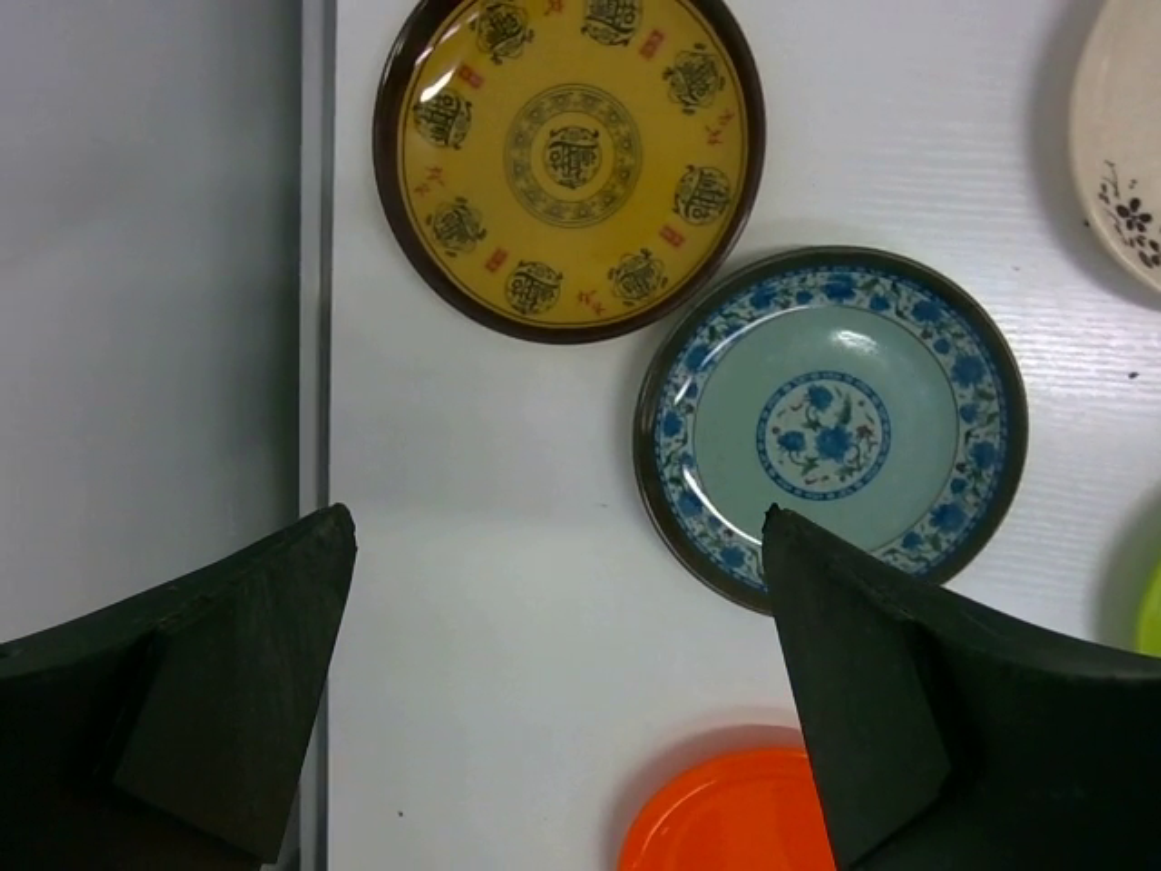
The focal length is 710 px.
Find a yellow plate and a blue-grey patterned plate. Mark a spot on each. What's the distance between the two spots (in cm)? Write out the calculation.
Yellow plate: at (570, 146), depth ≈ 28.1 cm
Blue-grey patterned plate: at (840, 389), depth ≈ 28.6 cm
Difference across the image ≈ 14.5 cm
Depth difference = 28.6 - 28.1 = 0.5 cm
Straight-line distance = sqrt(difference across the image^2 + depth difference^2) = sqrt(14.5^2 + 0.5^2) = 14.5 cm
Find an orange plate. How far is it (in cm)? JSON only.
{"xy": [744, 812], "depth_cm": 32.5}
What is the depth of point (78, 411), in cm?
27.1
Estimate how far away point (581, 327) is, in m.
0.284
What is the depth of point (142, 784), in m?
0.079
